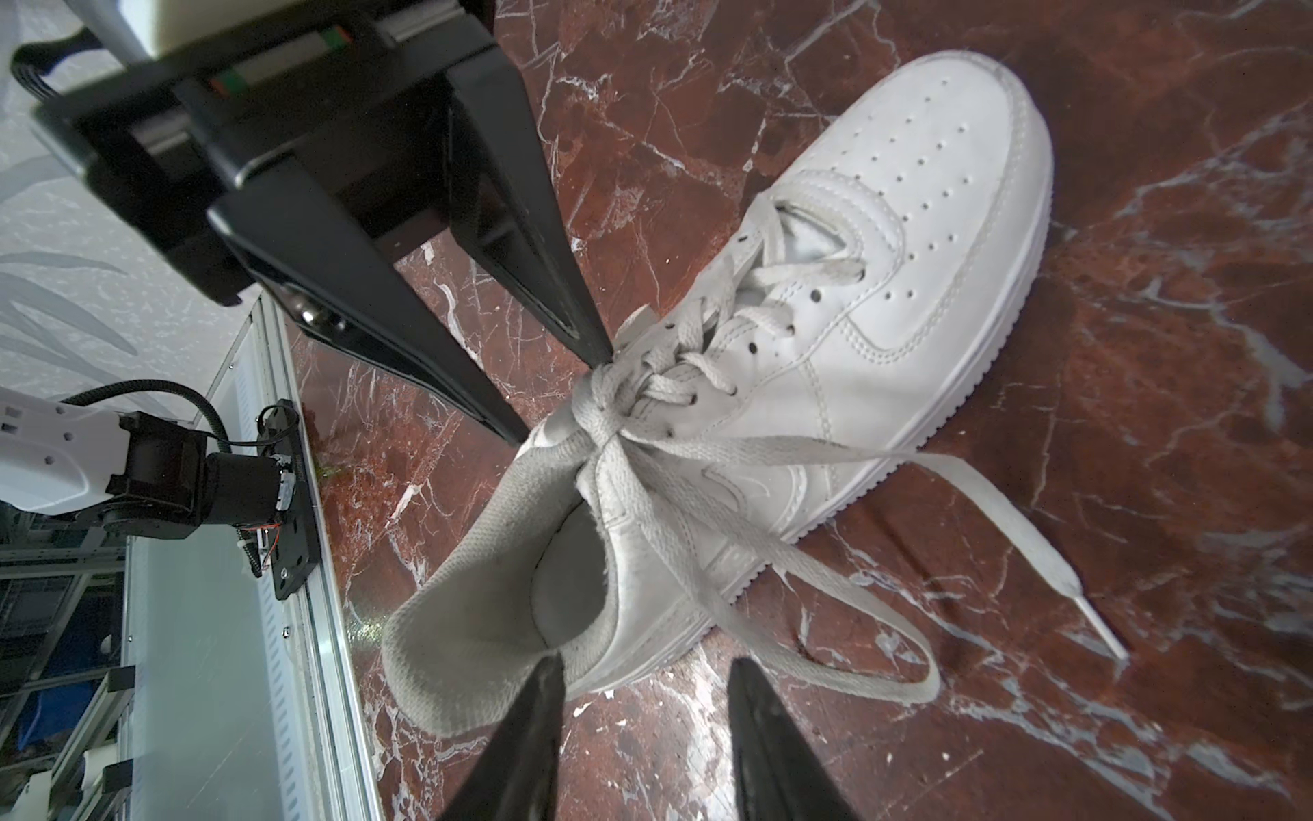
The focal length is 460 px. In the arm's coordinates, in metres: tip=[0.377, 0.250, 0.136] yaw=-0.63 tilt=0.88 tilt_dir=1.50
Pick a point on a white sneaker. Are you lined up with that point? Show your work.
White sneaker: at (836, 332)
Going straight down, the gripper lands at: (795, 603)
Error right in the picture ≈ 0.037 m
Error up in the picture ≈ 0.085 m
Picture right, in the arm's axes = (cos(yaw), sin(yaw)) = (cos(-0.63), sin(-0.63)) = (0.808, -0.589)
Picture up, in the arm's axes = (-sin(yaw), cos(yaw)) = (0.589, 0.808)
Move = error right * picture right + error up * picture up = 0.037 * (0.808, -0.589) + 0.085 * (0.589, 0.808) = (0.080, 0.047) m
Target = tip + move = (0.377, 0.250) + (0.080, 0.047) = (0.457, 0.297) m
Length of the move = sqrt(0.080^2 + 0.047^2) = 0.093 m
Lined up (within 0.02 m)? 0.093 >= 0.02, so no
